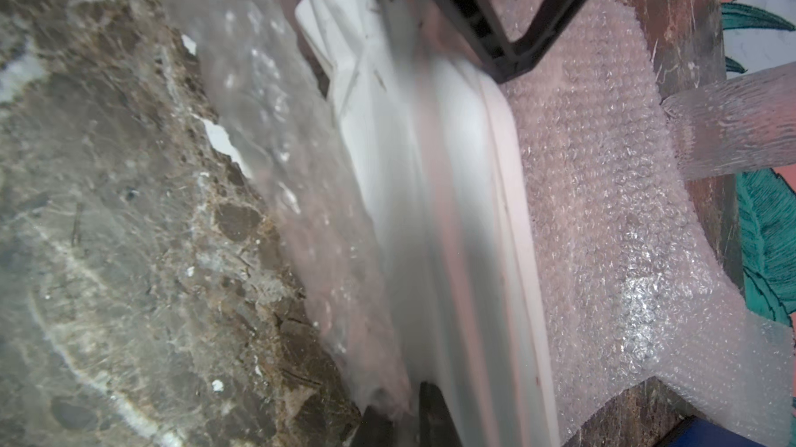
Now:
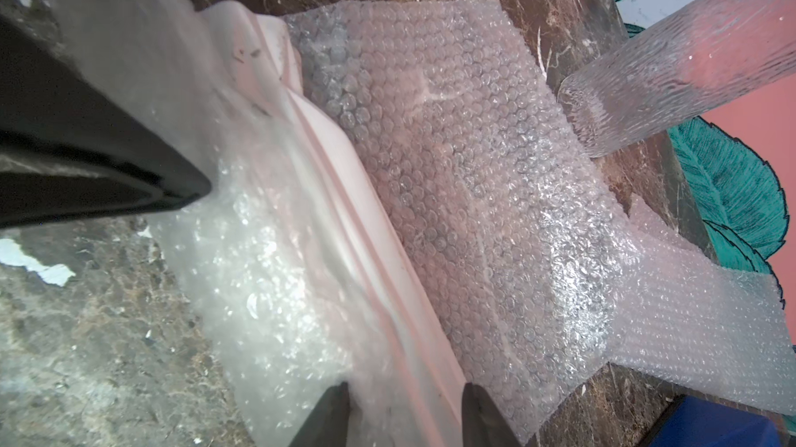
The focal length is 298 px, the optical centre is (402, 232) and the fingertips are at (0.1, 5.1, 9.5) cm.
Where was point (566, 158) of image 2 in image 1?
[663, 181]
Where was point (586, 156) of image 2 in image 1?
[682, 183]
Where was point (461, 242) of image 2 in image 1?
[560, 233]
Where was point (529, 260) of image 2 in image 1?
[607, 267]
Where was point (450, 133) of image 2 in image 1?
[571, 127]
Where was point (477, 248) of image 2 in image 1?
[570, 243]
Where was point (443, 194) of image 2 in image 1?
[556, 185]
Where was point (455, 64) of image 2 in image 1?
[589, 62]
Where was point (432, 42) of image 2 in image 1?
[575, 35]
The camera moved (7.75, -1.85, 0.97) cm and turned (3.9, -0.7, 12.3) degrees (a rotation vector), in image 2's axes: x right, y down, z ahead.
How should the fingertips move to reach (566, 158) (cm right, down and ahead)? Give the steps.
Same point in image 1: (663, 181)
Lens distortion: small
Without the rotation = (663, 181) rotated by (-3.9, 0.7, -12.3) degrees = (651, 147)
Parallax in x = 651 - 566 = 85 px
Pixels from centre = 651 - 402 = 249 px
Depth = (focal length * move right - pixels from centre * move ahead) / parallax = (298 * 7.75 - 249 * 0.97) / 85 = (2309.5 - 241.53) / 85 = 2067.97 / 85 = 24.3 cm
Right of the camera ≈ 13.3 cm
Down from the camera ≈ -5.6 cm
From the fingertips = (right, down, depth) - fingertips = (13.3, -5.6, 24.3) - (0.1, 5.1, 9.5) = (13.2, -10.7, 14.8) cm
If I closed now, would that point be between the fingertips? no
